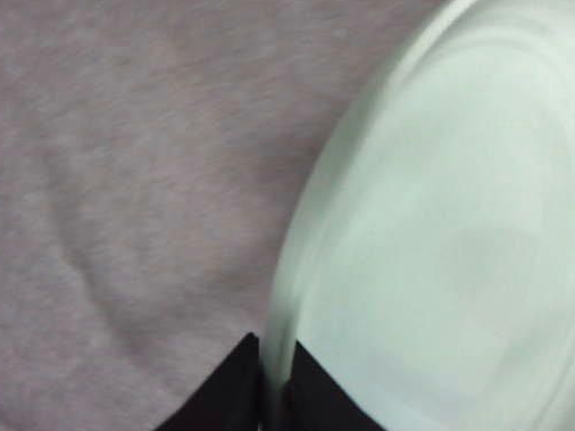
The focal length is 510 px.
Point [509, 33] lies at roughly fifteen centimetres from the camera.
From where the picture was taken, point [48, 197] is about twenty-two centimetres away.
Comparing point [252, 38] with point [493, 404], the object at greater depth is point [252, 38].
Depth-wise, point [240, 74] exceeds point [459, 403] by six centimetres.
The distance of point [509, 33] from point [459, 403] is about twelve centimetres.
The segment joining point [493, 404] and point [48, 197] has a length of twenty centimetres.
